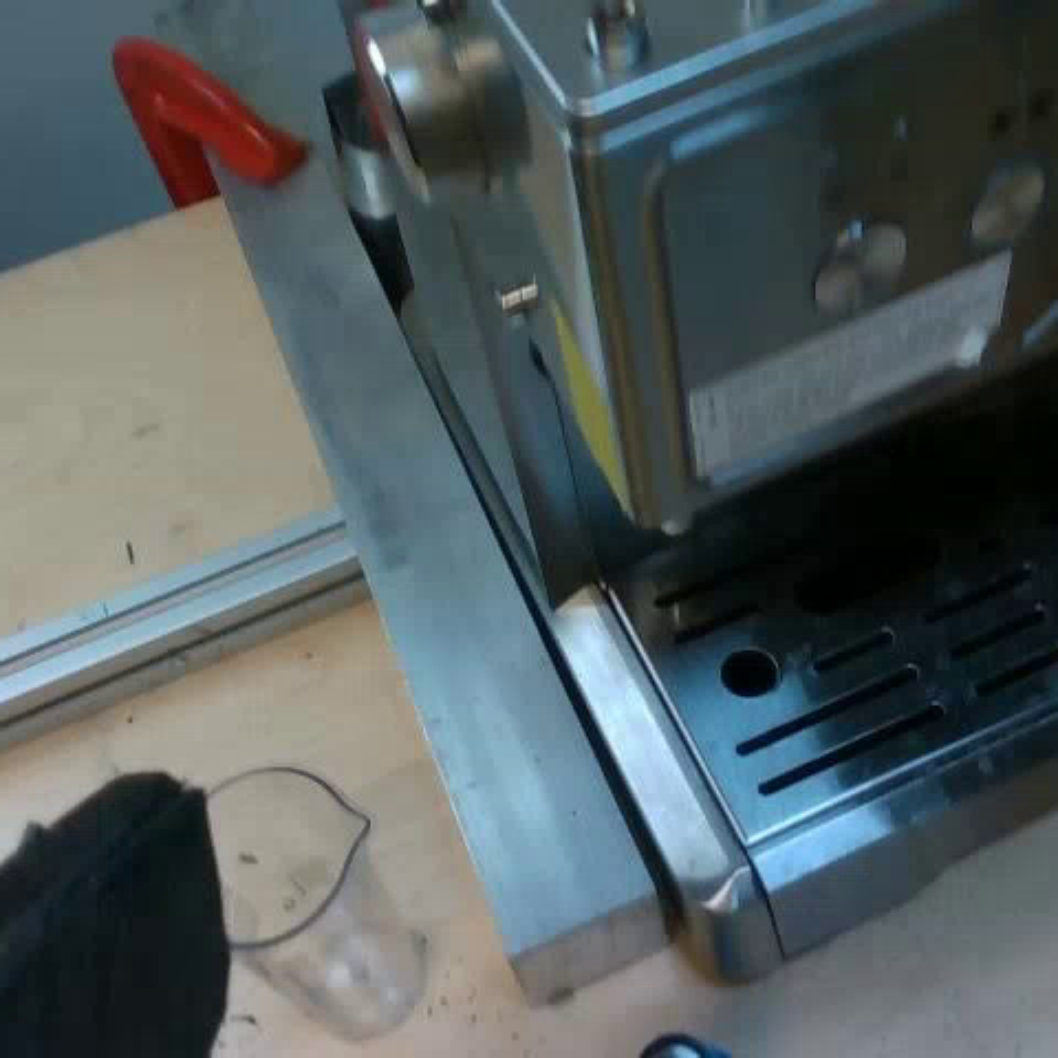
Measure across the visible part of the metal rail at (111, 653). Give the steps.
Actual size ≈ 3.6 cm
Opposite edges: (93, 609), (129, 694)
Size in pixels = √((129 - 93)² + (694 - 609)²) = 92 px
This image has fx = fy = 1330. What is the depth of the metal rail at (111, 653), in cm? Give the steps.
Depth = focal length × actual size / size in pixels = 1330 × 3.6 / 92 = 52.0 cm
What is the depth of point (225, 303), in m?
0.657
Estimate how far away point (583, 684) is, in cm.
45.6
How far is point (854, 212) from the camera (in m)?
0.228
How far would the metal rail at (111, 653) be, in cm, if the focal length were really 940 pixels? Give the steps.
Depth = focal length × actual size / size in pixels = 940 × 3.6 / 92 = 36.8 cm
